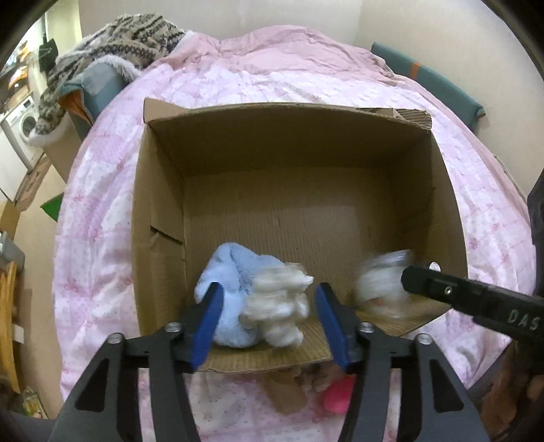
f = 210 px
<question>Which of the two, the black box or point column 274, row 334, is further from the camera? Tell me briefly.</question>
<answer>I can't tell, because I don't see any black box.</answer>
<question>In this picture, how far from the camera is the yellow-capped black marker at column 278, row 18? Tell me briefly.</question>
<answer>I can't see the yellow-capped black marker here.</answer>
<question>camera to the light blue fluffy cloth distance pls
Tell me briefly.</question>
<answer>Around 15.0cm.</answer>
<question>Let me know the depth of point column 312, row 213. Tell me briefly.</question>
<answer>Point column 312, row 213 sits about 23.6cm away.</answer>
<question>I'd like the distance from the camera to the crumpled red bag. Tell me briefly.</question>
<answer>This photo doesn't show any crumpled red bag.</answer>
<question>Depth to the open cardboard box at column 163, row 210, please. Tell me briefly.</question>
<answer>That's 16.8cm.</answer>
